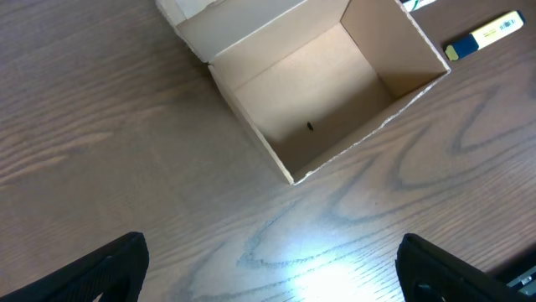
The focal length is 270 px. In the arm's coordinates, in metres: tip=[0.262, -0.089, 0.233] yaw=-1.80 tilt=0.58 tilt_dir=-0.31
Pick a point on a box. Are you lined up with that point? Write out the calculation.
Box: pixel (322, 64)
Where the gripper would land: (258, 203)
Gap right in the image ≈ 0.082 m
Gap up in the image ≈ 0.181 m
Image right, in the arm's axes = (cos(yaw), sin(yaw)) = (cos(-1.80), sin(-1.80)) = (-0.227, -0.974)
Image up, in the arm's axes = (-sin(yaw), cos(yaw)) = (0.974, -0.227)
Move = gap right · image right + gap up · image up = 0.082 · (-0.227, -0.974) + 0.181 · (0.974, -0.227) = (0.158, -0.121) m
Target = tip + move = (0.262, -0.089) + (0.158, -0.121) = (0.420, -0.210) m
Length of the move = √(0.158² + (-0.121)²) = 0.199 m
Lined up (within 0.02 m)? 0.199 ≥ 0.02, so no
